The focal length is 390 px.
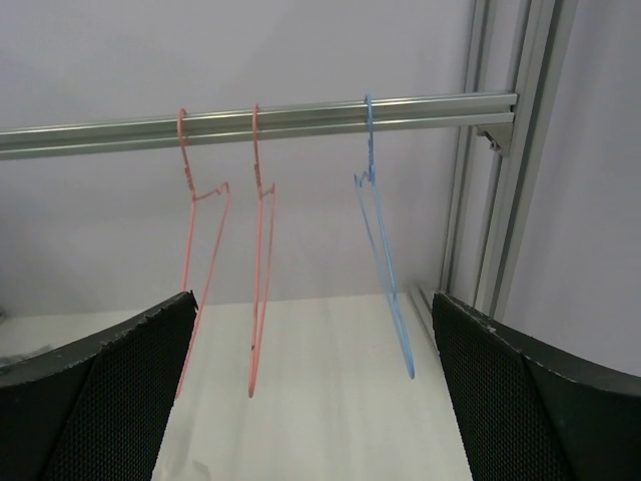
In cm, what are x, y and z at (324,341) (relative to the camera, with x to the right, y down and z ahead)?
(0.7, 20.5, 82.8)

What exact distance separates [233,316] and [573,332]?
26.52 inches

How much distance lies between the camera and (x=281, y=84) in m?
0.706

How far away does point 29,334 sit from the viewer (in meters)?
0.891

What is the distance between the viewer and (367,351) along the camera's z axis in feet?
2.612

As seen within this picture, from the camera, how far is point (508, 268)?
1.702 feet

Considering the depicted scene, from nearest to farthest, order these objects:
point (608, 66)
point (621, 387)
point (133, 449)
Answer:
1. point (621, 387)
2. point (133, 449)
3. point (608, 66)

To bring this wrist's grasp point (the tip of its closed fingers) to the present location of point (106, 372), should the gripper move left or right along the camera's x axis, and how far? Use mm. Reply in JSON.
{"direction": "left", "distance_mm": 45}

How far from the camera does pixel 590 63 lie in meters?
0.415

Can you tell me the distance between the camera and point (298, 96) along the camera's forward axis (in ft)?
2.354

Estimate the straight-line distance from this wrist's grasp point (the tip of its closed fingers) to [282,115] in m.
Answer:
0.311

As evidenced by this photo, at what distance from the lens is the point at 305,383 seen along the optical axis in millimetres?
734

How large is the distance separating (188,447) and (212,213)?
441mm

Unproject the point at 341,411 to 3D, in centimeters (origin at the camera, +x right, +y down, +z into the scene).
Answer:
(3.6, 29.0, 67.6)

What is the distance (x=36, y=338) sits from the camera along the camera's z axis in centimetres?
87.6

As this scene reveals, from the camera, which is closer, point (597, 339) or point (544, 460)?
point (544, 460)

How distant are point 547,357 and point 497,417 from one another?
0.070ft

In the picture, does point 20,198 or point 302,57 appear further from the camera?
point 20,198

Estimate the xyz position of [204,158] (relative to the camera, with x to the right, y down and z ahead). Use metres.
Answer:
(-0.227, -0.167, 0.767)

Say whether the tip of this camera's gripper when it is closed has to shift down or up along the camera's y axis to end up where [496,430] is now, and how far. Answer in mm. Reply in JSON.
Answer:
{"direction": "down", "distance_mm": 27}

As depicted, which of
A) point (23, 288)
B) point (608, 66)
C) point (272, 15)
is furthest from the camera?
point (23, 288)

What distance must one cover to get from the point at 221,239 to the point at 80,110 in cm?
35.7

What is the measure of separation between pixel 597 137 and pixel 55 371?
50.7 cm

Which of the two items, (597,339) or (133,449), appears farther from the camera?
(597,339)

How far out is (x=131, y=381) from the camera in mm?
101

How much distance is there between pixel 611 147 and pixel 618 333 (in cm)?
19.2

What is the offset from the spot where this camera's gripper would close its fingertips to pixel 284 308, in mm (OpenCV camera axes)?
(-80, 131, 778)
